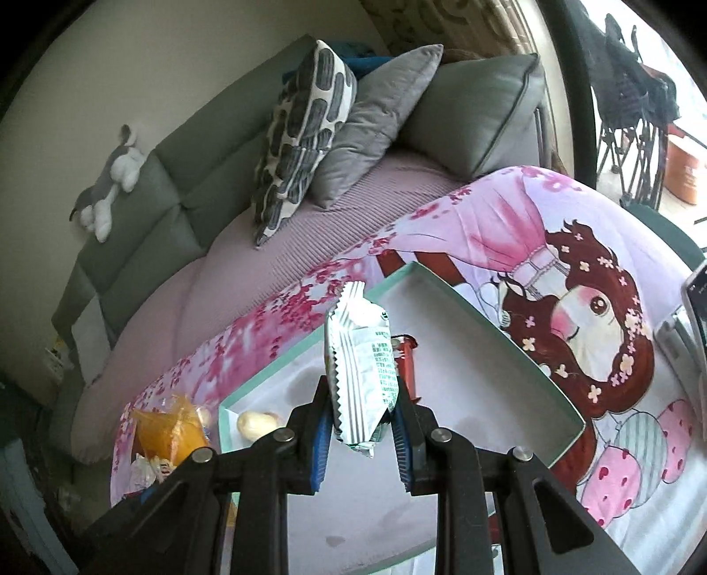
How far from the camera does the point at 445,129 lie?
38.7 centimetres

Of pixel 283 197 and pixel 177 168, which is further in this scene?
pixel 177 168

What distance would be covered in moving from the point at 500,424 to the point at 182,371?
51.5cm

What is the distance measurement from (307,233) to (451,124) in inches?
13.11

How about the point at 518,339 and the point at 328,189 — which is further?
the point at 328,189

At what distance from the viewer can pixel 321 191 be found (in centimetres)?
48.7

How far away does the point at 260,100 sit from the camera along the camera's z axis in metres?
0.695

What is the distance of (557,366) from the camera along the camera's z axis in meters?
0.178

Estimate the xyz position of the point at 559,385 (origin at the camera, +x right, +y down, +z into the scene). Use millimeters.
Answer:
(162, 59, 169)

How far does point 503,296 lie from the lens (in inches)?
9.52

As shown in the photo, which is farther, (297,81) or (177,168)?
(177,168)

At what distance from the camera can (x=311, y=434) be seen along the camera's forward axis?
0.079 m

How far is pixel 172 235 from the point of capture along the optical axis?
33.89 inches

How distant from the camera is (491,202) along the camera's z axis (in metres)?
0.322

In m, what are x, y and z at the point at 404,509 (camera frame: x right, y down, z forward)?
(0.036, 0.156, 0.171)

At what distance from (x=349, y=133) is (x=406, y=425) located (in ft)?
1.677

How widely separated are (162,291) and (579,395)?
1.171m
